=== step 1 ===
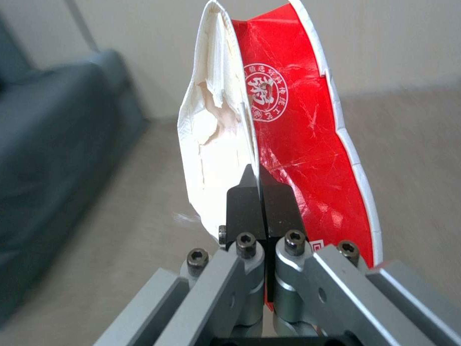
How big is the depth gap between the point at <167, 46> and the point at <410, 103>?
169 mm
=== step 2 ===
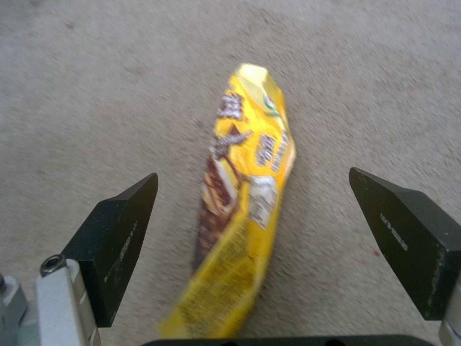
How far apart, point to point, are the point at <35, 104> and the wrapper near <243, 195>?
253 mm
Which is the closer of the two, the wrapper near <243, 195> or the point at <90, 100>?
the wrapper near <243, 195>
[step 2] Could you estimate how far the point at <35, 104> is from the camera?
271 mm
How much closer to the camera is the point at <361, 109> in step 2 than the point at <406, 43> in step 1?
385 mm
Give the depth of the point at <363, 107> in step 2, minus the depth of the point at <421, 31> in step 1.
-357 mm
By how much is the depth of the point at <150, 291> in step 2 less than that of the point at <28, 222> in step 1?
491 mm
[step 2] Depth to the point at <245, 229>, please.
159 mm
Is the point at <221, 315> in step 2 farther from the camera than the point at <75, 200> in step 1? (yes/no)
no
